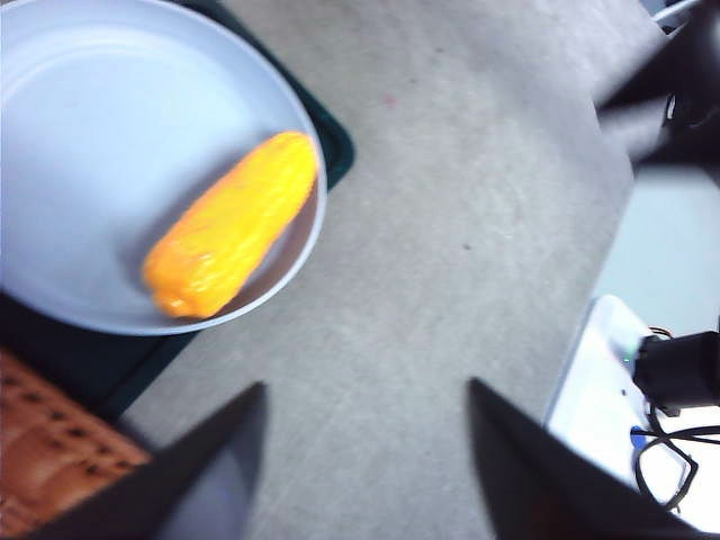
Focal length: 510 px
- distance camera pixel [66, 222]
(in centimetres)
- Approx. 26.6 centimetres.
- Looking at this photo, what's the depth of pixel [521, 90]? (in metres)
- Approx. 0.504 metres.
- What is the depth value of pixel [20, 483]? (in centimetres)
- Approx. 19.7 centimetres.
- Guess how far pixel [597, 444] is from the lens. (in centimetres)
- Approx. 40.5 centimetres.
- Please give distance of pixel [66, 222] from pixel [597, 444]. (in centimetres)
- Approx. 39.9 centimetres.
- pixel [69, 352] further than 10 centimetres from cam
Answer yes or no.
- Yes.
